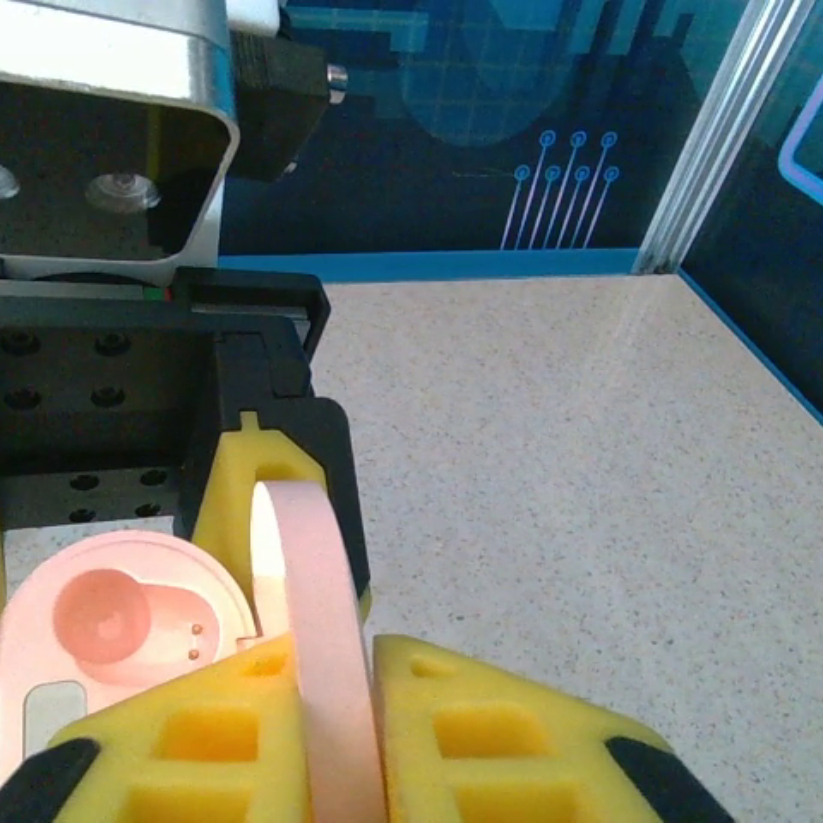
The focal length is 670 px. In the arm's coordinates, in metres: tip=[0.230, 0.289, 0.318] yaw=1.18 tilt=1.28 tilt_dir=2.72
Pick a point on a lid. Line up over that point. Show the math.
Lid: at (311, 600)
Spot straight below the gripper: (348, 667)
Gap right in the image ~ -0.007 m
Gap up in the image ~ -0.002 m
Image right, in the arm's axes = (cos(yaw), sin(yaw)) = (cos(1.18), sin(1.18)) = (0.381, 0.925)
Image up, in the arm's axes = (-sin(yaw), cos(yaw)) = (-0.925, 0.381)
Move = gap right * image right + gap up * image up = -0.007 * (0.381, 0.925) + (-0.002) * (-0.925, 0.381) = (-0.001, -0.007) m
New position = tip + move = (0.230, 0.289) + (-0.001, -0.007) = (0.229, 0.282) m
Distance to move = sqrt((-0.001)**2 + (-0.007)**2) = 0.007 m
Lined up before moving (within 0.02 m)? 0.007 < 0.02, so yes
